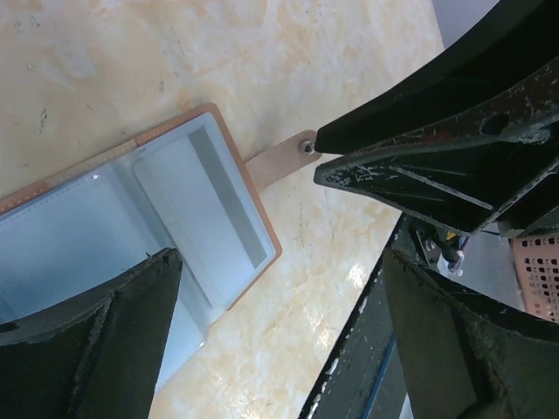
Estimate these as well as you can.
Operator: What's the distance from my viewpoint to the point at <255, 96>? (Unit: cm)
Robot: Roughly 24.7 cm from the viewpoint.
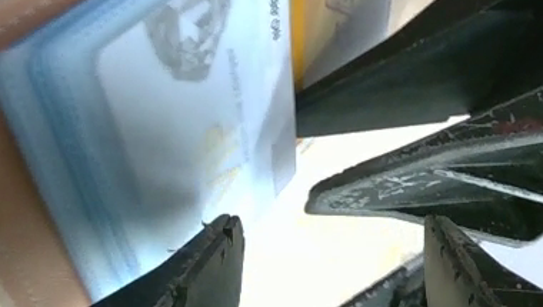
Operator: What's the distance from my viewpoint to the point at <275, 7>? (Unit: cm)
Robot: Roughly 14.2 cm from the viewpoint.
